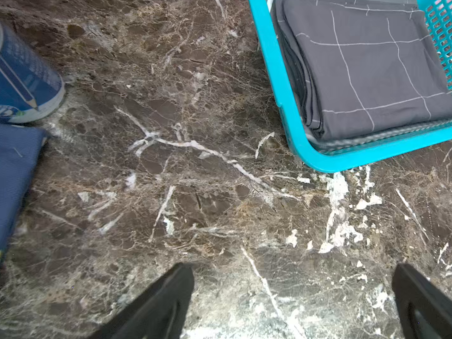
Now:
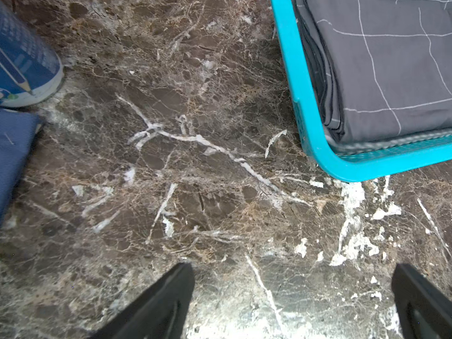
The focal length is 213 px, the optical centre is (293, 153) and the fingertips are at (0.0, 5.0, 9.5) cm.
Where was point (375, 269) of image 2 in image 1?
[360, 254]
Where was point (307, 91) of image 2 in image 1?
[289, 97]
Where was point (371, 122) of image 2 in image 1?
[348, 121]
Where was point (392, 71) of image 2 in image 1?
[365, 75]
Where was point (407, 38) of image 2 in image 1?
[377, 46]
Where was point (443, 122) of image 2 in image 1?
[412, 119]
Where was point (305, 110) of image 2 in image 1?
[287, 113]
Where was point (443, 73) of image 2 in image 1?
[411, 75]
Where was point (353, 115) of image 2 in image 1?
[331, 115]
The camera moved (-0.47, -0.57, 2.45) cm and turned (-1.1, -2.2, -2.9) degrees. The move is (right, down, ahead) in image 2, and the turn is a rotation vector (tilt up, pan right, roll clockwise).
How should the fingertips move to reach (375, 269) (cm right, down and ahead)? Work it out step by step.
In image 1: (360, 254)
Lens distortion: small
Corrected for the turn = (360, 254) rotated by (1.1, 2.2, 2.9) degrees = (363, 254)
Shift in y = 254 - 269 = -15 px
Pixels from centre = 254 - 153 = 101 px
Depth = (focal length × move down - pixels from centre × move ahead) / shift = (213 × (-0.57) - 101 × 2.45) / (-15) = (-121.41 - 247.45) / (-15) = -368.86 / (-15) = 24.6 cm
Right of the camera ≈ 9.5 cm
Down from the camera ≈ 12.6 cm
Offset = (right, down, depth) - fingertips = (9.5, 12.6, 24.6) - (0.0, 5.0, 9.5) = (9.5, 7.6, 15.1) cm
Would the fingertips close on that exact spot? no
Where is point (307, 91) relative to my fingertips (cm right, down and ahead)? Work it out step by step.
In image 1: (289, 97)
Lens distortion: small
Corrected for the turn = (289, 97) rotated by (1.1, 2.2, 2.9) degrees = (300, 93)
Shift in x = 300 - 307 = -7 px, too small to triangulate
Depth by eye ≈ 15.2 cm
Right of the camera ≈ 1.0 cm
Down from the camera ≈ -4.1 cm
Offset = (right, down, depth) - fingertips = (1.0, -4.1, 15.2) - (0.0, 5.0, 9.5) = (1.0, -9.1, 5.7) cm
Would the fingertips close on that exact spot? no
